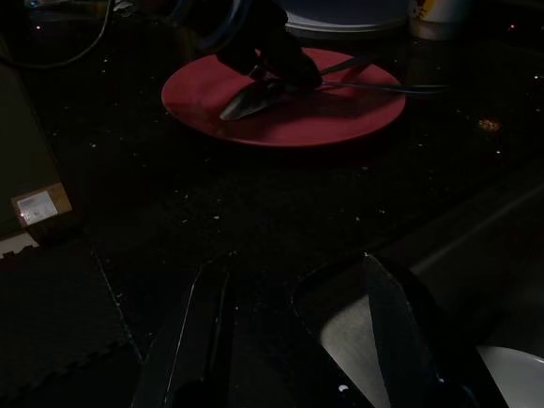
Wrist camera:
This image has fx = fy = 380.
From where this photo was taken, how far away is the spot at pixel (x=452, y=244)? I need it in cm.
Around 27.3 centimetres.

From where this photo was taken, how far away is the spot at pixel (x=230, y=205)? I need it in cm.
Around 25.3 centimetres.

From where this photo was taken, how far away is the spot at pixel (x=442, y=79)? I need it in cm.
Around 42.0 centimetres.

